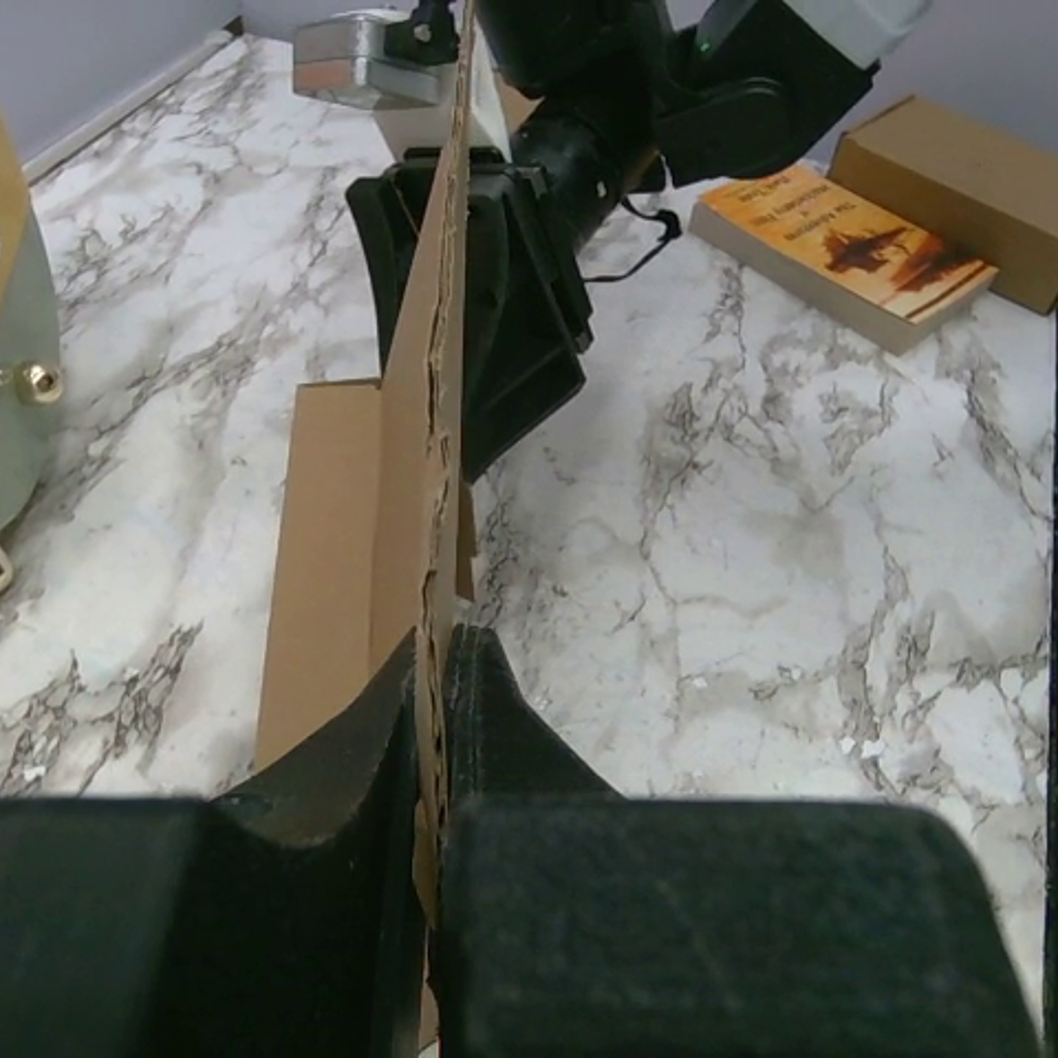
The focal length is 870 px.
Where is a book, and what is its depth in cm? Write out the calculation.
Pixel: (851, 258)
Endpoints: (720, 187), (950, 313)
Span in pixels = √((950 - 720)² + (313 - 187)²) = 262 px
Real span ≈ 18.0 cm
Depth = focal length · real span / span in pixels = 870 · 18.0 / 262 = 59.8 cm
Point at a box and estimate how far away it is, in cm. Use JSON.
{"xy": [1023, 208], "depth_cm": 54.8}
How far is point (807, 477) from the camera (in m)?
0.47
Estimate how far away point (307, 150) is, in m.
0.67
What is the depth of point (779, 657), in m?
0.40
